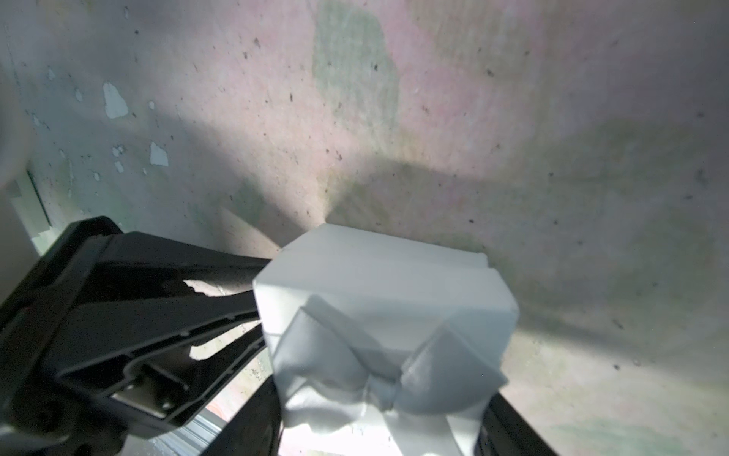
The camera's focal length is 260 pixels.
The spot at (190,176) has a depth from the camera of 14.3 cm.
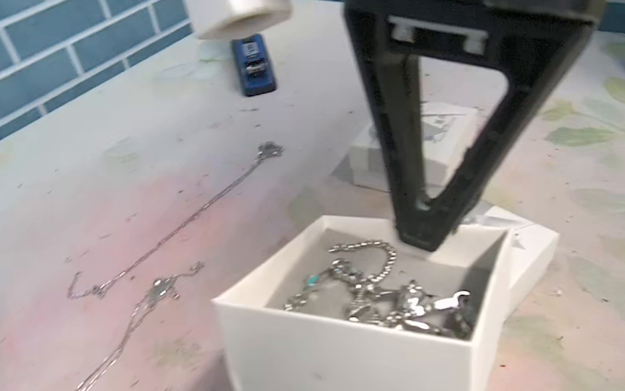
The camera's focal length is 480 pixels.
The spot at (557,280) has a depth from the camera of 27.9 cm.
